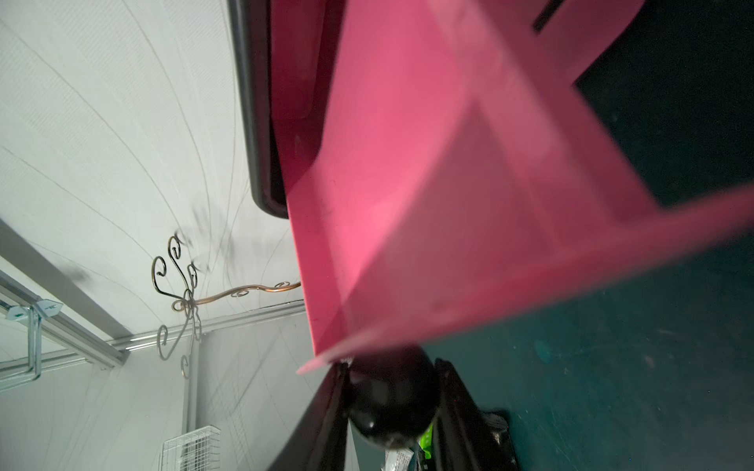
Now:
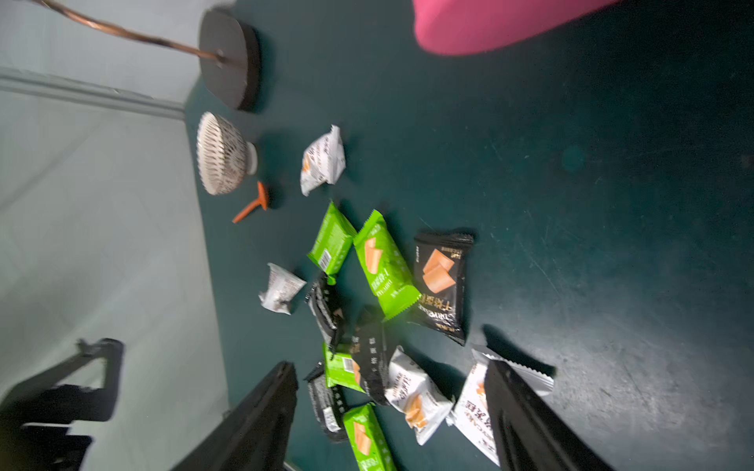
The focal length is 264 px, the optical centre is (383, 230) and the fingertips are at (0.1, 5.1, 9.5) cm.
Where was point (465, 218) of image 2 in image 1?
[498, 400]
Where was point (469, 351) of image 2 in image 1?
out of view
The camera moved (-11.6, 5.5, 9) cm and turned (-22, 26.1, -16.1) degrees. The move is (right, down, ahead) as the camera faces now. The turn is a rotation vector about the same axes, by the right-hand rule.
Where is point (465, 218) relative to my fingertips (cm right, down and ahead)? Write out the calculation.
In image 1: (498, 400)
Lens distortion: small
Corrected for the turn = (498, 400) rotated by (22, -26.1, 16.1) degrees = (336, 280)
Disparity in x = 336 - 465 = -129 px
Pixels from centre = 336 - 383 = -47 px
Depth = (focal length · move right - pixels from centre · move ahead) / disparity = (264 · (-11.6) - (-47) · 9) / (-129) = (-3062.4 - (-423)) / (-129) = -2639.4 / (-129) = 20.5 cm
Right of the camera = (x - centre x) · depth / focal length = (465 - 383) · 20.5 / 264 = 6.4 cm
Down from the camera = (y - centre y) · depth / focal length = (218 - 230) · 20.5 / 264 = -0.9 cm
From the fingertips = (right, down, depth) - fingertips = (6.4, -0.9, 20.5) - (0.1, 5.1, 9.5) = (6.3, -6.0, 11.0) cm
Between the fingers? no
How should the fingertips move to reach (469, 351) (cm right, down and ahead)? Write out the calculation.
In image 1: out of view, so can't triangulate
Estimated depth ≈ 21.3 cm
Right of the camera ≈ 6.9 cm
Down from the camera ≈ 9.2 cm
From the fingertips = (right, down, depth) - fingertips = (6.9, 9.2, 21.3) - (0.1, 5.1, 9.5) = (6.8, 4.1, 11.8) cm
Between the fingers? no
